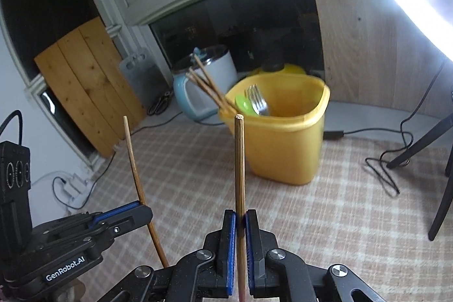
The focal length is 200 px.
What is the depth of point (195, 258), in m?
0.077
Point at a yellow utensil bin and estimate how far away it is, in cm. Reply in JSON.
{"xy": [286, 149], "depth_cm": 25.0}
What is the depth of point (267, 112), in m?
0.321
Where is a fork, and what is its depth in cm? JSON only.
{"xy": [257, 102], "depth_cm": 31.5}
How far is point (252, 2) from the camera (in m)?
0.411
